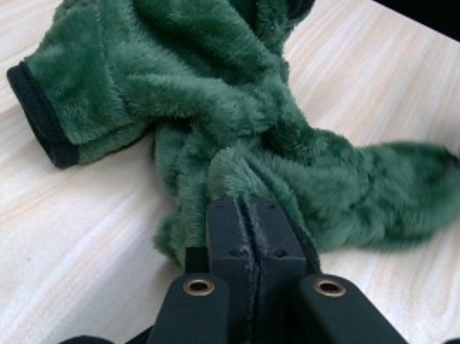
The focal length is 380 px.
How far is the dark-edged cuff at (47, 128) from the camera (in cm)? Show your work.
True size ≈ 5.0 cm
Edge pixels: (11, 68), (70, 165)
Apparent size = √((70 - 11)² + (165 - 68)²) = 114 px
Distance from the camera = focal length · true size / apparent size = 380 · 5.0 / 114 = 16.7 cm
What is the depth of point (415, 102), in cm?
29.3
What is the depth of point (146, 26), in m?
0.177
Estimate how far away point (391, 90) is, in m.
0.296
